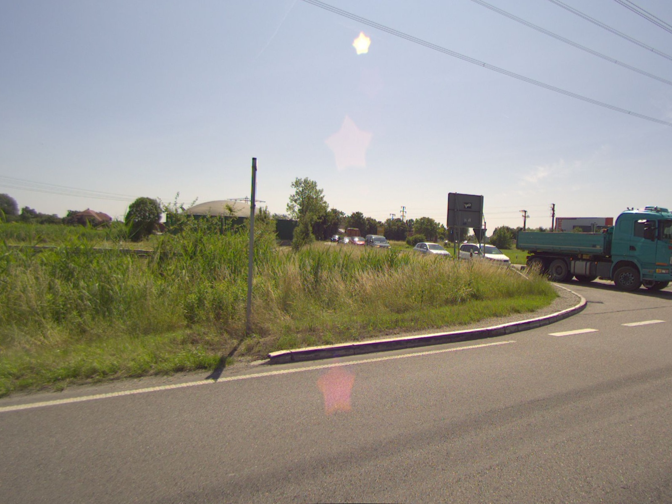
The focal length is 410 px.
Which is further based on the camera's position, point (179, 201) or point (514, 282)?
point (179, 201)

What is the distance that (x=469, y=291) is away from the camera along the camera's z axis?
1144 centimetres

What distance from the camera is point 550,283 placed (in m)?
16.5

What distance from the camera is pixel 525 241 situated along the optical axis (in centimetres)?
2210

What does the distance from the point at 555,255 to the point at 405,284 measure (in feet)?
44.8

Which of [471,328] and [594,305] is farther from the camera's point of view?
[594,305]

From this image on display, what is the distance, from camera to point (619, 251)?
1738cm

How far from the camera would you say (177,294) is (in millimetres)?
7983

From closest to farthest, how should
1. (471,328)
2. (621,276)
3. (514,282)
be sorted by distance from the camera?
(471,328) < (514,282) < (621,276)

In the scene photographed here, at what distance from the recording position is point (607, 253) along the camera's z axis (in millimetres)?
19451

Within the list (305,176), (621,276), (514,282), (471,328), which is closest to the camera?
(471,328)

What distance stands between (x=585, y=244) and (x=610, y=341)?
1364cm

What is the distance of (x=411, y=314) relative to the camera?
7946 mm

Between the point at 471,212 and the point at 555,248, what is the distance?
4911 millimetres

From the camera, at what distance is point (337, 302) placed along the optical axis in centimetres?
972

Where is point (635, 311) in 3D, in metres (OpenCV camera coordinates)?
(8.16, 1.56, 10.79)

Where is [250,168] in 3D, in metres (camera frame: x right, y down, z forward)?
(-1.32, -1.24, 6.48)

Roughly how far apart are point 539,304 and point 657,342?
4.12m

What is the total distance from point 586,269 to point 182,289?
18245 mm

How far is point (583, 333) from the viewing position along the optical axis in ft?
25.6

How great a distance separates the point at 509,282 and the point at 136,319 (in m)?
10.3

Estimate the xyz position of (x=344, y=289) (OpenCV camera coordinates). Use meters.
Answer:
(0.22, 0.89, 10.30)

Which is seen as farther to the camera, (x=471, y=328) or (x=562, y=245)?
(x=562, y=245)
